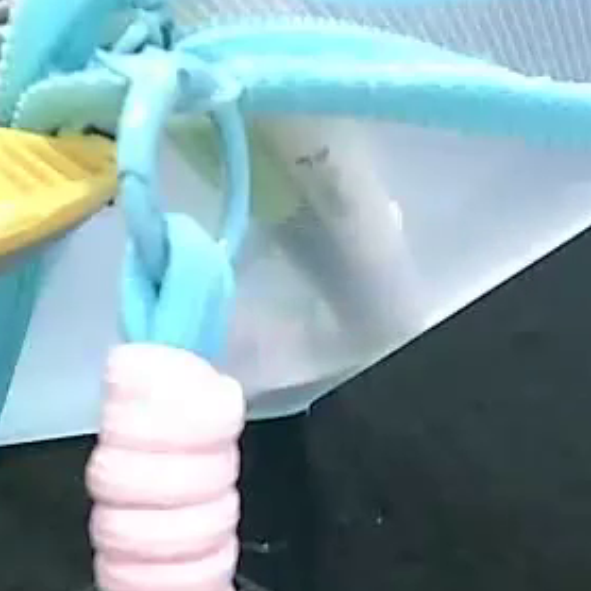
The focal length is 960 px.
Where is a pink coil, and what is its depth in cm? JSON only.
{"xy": [164, 456], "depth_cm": 10.5}
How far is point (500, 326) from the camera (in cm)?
37.2
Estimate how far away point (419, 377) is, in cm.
34.2
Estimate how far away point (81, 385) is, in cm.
25.9
